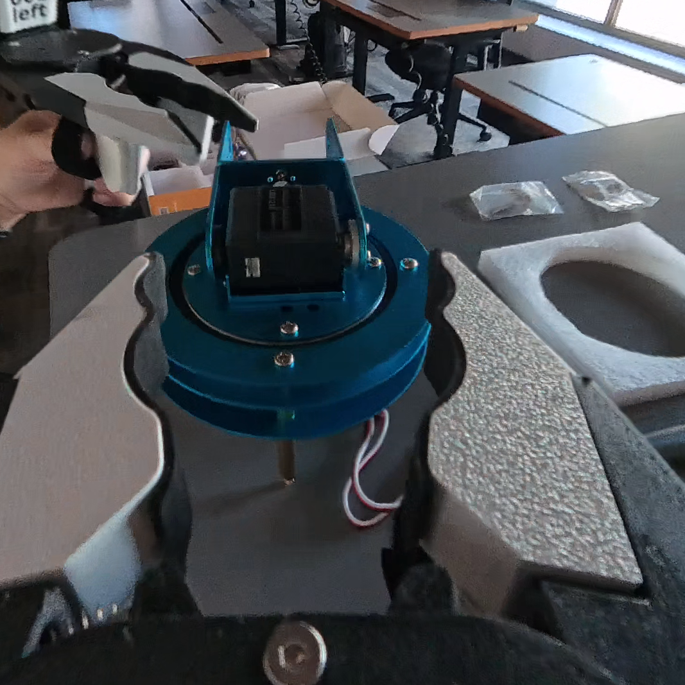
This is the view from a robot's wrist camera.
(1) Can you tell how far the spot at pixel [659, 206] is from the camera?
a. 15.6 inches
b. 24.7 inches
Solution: a. 15.6 inches
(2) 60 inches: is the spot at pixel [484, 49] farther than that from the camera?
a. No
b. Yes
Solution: b. Yes
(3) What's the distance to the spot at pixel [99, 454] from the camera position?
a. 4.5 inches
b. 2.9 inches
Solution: b. 2.9 inches
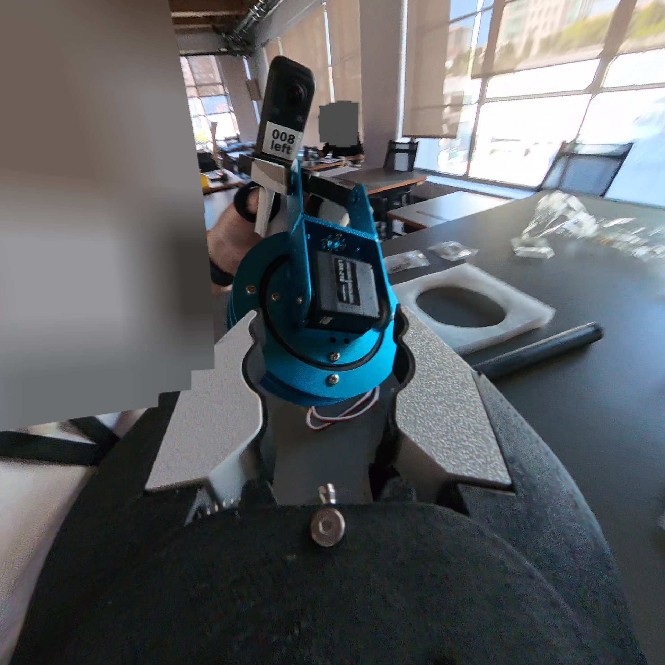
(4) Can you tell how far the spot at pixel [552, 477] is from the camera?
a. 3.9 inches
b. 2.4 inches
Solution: b. 2.4 inches
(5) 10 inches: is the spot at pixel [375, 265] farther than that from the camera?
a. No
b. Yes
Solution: a. No
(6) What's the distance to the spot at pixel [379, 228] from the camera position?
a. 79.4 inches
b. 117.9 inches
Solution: b. 117.9 inches
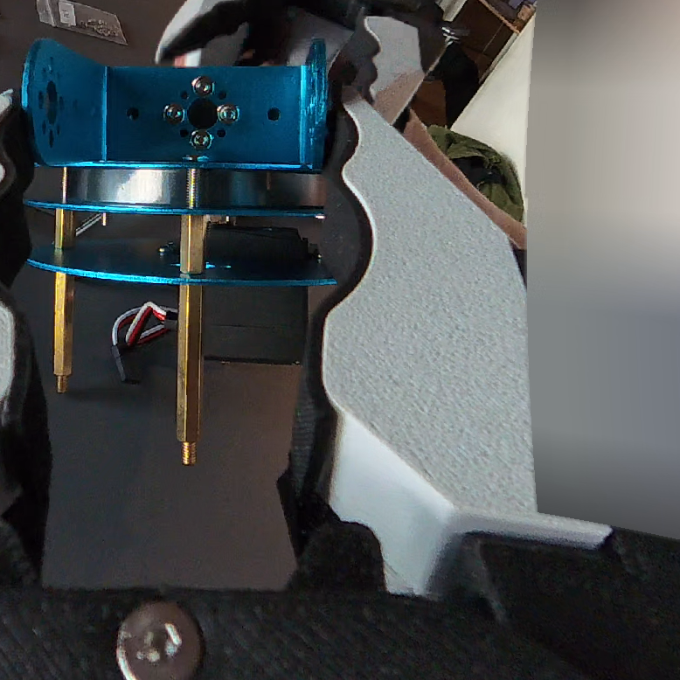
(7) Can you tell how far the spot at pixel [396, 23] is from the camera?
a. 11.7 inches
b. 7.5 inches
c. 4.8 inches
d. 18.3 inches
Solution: a. 11.7 inches
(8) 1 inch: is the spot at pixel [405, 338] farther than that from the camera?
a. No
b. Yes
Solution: b. Yes
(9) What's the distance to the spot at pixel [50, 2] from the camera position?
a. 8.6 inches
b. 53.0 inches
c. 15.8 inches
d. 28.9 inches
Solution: c. 15.8 inches
